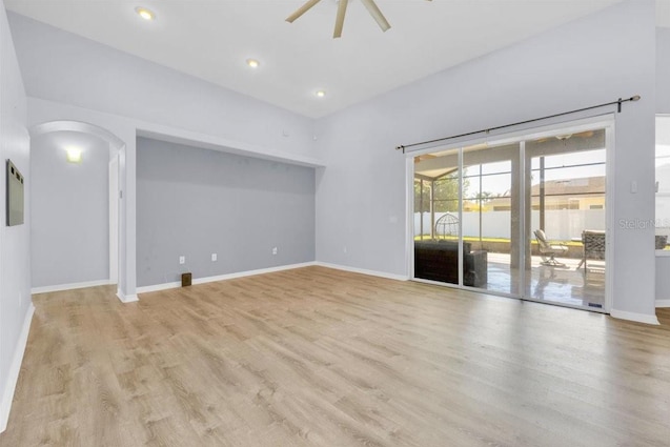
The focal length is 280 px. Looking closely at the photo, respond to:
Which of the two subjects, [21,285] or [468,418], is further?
[21,285]

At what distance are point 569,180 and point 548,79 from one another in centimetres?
138

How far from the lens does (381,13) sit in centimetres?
313

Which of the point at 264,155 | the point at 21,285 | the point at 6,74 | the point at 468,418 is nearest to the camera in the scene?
the point at 468,418

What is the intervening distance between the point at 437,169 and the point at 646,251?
283 cm

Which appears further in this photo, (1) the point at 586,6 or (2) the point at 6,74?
(1) the point at 586,6

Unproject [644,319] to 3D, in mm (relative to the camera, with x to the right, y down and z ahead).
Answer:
(3492, 1081, 3175)

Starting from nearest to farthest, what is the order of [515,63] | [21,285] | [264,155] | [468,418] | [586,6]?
[468,418], [21,285], [586,6], [515,63], [264,155]

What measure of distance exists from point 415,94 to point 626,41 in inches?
106

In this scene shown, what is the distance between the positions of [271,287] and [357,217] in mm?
2382

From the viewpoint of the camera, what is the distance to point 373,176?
5815 mm

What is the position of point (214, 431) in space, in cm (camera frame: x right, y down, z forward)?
(-67, 116, 157)

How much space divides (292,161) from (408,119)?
8.52ft

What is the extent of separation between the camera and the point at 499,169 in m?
4.35

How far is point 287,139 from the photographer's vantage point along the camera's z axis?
20.6ft

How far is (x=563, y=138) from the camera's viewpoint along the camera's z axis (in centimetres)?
381

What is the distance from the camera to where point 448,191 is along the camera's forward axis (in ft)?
16.1

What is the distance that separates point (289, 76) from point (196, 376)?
4.60 meters

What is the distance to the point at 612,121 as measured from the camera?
11.0ft

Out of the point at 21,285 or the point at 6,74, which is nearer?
the point at 6,74

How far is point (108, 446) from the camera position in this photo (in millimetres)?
1469

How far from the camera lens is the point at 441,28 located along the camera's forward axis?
3.67 metres

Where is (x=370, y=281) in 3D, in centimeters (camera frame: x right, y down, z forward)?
(67, 108, 527)
